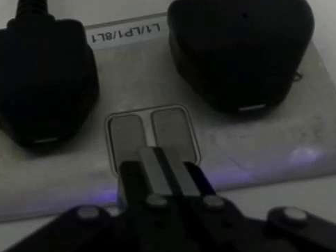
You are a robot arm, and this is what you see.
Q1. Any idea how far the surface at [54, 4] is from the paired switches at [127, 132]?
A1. Around 8.0 cm, point to point.

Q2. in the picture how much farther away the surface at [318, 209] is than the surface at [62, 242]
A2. 7.4 cm, approximately.

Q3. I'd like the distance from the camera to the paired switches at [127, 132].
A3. Its depth is about 18.9 cm.

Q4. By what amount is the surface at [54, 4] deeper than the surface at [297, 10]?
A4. Something like 3.7 cm.

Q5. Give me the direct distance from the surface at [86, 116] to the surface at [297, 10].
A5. They're about 8.7 cm apart.

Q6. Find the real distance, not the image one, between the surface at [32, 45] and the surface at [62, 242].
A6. 9.8 cm or so.

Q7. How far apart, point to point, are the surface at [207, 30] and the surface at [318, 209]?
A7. 7.4 cm

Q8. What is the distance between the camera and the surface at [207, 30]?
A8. Estimated at 18.3 cm.

